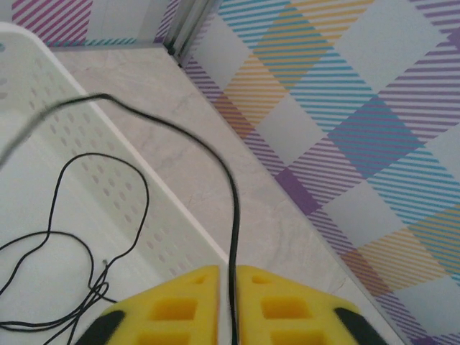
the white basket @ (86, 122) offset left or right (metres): left 0.109
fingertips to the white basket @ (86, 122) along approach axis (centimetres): 14.6
